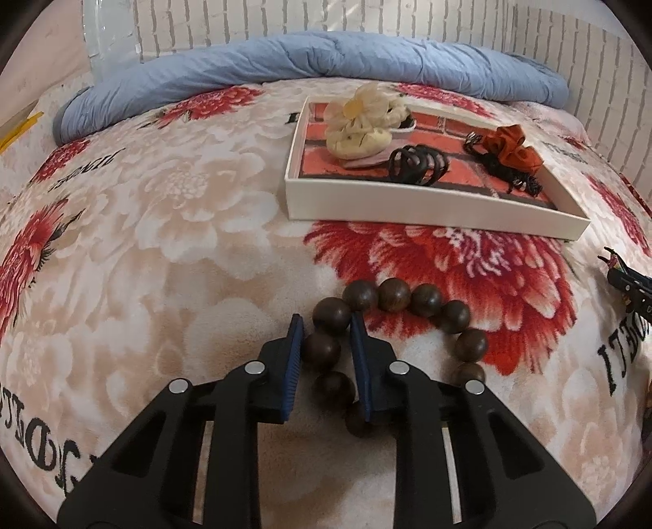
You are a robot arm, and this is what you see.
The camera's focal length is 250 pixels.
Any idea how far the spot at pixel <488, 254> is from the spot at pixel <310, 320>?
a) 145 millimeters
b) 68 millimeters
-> a) 145 millimeters
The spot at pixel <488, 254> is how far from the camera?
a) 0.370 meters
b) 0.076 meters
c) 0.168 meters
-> c) 0.168 meters
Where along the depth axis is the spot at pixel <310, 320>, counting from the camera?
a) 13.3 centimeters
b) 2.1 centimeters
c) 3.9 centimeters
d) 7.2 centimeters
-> a) 13.3 centimeters
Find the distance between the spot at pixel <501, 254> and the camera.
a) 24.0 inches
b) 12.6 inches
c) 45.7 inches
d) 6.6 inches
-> d) 6.6 inches
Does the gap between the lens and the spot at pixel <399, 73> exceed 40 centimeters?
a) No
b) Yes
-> b) Yes
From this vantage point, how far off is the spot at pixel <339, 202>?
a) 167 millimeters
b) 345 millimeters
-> a) 167 millimeters
